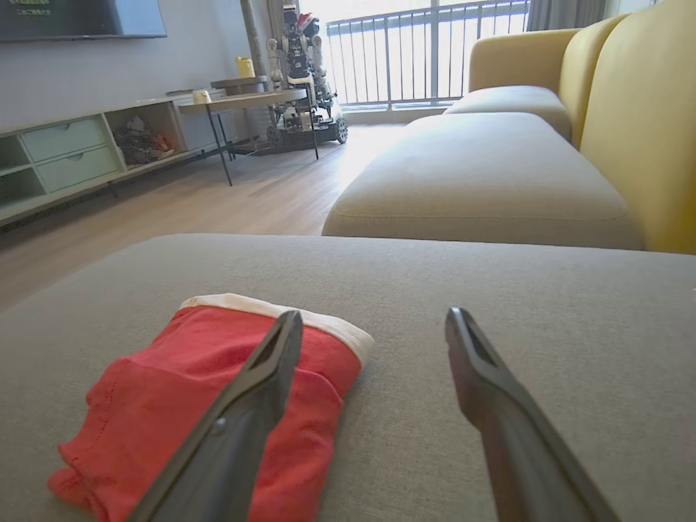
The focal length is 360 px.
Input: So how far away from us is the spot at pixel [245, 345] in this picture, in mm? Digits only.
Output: 220
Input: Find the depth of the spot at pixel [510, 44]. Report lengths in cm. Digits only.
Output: 247.0
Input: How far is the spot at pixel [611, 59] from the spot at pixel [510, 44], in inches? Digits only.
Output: 67.3
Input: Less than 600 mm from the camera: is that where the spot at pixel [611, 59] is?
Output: Nope.
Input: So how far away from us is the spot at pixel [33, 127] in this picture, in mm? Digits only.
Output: 1776
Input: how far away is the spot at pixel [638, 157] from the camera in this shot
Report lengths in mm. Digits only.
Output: 665
